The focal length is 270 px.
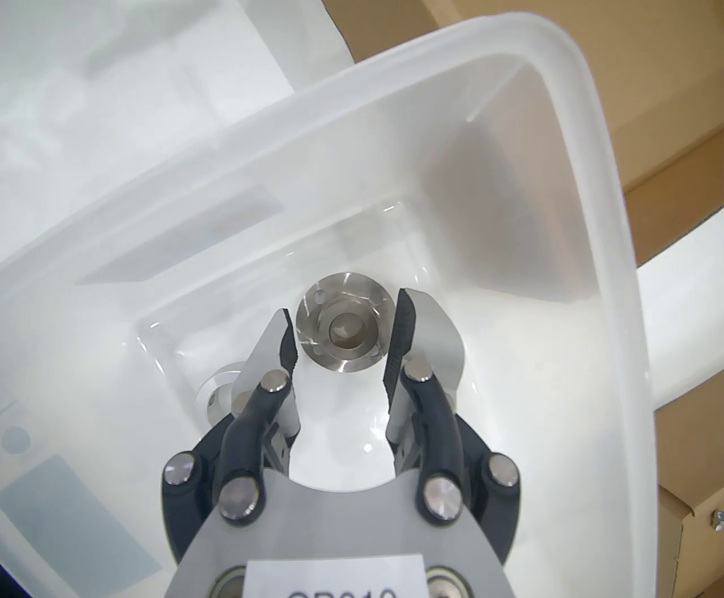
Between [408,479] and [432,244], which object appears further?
[432,244]

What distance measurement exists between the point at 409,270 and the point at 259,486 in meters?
0.122

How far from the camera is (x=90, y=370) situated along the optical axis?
15.7 cm

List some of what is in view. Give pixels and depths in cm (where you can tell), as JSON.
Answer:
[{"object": "flange", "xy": [343, 330], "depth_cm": 12.5}, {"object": "clear plastic bin", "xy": [510, 51]}]

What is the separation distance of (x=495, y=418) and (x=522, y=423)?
0.80 inches

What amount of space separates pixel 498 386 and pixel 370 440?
0.290ft

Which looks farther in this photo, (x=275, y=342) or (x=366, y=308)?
(x=366, y=308)

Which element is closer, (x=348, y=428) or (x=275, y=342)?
(x=275, y=342)

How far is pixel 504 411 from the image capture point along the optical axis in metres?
0.174

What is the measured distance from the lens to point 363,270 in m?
0.153

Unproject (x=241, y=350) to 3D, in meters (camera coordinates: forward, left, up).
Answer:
(0.159, 0.066, -0.031)

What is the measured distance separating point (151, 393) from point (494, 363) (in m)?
0.211

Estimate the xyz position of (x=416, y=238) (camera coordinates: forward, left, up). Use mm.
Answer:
(150, -34, 33)

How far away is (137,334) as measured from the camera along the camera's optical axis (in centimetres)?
15.5

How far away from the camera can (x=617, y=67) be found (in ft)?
0.439

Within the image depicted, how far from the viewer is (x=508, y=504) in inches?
2.49

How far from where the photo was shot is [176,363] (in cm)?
15.9

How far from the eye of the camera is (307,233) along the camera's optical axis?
14.9cm
